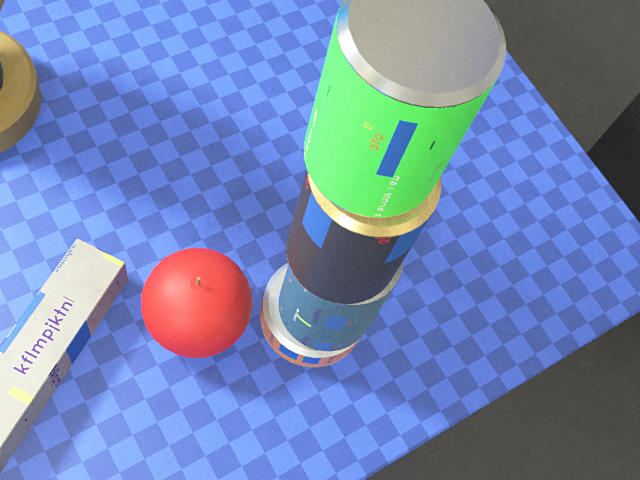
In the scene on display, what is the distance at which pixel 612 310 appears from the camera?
2.346 ft

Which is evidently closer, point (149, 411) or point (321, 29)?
point (149, 411)

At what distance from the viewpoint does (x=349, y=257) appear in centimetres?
45.3

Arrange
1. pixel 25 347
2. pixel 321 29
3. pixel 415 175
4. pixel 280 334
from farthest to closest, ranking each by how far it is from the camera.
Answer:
pixel 321 29
pixel 280 334
pixel 25 347
pixel 415 175

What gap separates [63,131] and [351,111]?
0.43 meters

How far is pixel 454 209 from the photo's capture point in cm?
73.4

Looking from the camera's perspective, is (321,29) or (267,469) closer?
(267,469)

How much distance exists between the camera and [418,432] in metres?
0.64

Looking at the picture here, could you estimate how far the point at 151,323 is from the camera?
0.59 meters

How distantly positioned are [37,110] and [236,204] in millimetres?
189

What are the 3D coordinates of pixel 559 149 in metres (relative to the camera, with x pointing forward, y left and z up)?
(0.780, -0.230, 0.087)

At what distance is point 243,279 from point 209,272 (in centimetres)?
3.0

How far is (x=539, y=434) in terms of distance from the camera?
1.30 meters

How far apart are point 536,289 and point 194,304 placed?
1.015 feet

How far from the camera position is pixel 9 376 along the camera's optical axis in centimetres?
57.5

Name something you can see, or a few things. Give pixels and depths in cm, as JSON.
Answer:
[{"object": "can", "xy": [398, 99], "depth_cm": 32.8}]

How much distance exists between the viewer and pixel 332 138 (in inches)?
14.93

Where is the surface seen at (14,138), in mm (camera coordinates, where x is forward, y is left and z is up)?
(682, 257, 85)
